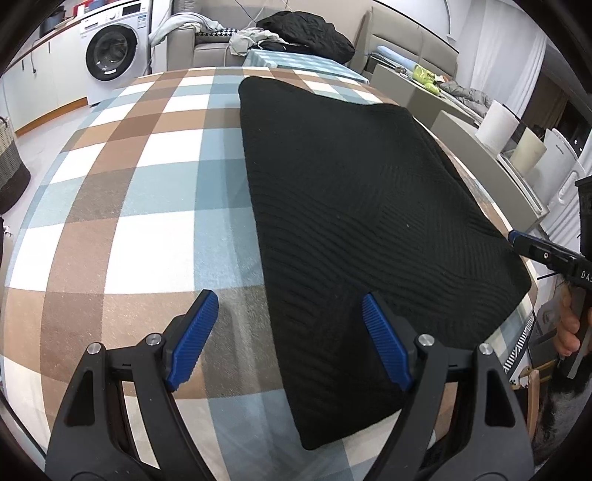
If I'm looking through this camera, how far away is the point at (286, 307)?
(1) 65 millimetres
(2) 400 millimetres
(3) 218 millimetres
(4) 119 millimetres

(4) 119 millimetres

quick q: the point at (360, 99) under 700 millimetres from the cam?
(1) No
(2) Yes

(2) Yes

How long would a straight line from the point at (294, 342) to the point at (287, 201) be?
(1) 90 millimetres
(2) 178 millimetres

(1) 90 millimetres

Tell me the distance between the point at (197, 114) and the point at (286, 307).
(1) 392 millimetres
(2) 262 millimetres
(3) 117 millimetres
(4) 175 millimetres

(2) 262 millimetres

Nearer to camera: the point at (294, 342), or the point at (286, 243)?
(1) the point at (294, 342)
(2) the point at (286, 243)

(1) the point at (294, 342)

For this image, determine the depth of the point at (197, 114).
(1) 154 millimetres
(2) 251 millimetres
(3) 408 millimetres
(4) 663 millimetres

(2) 251 millimetres

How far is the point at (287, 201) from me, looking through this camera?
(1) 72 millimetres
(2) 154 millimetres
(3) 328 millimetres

(2) 154 millimetres

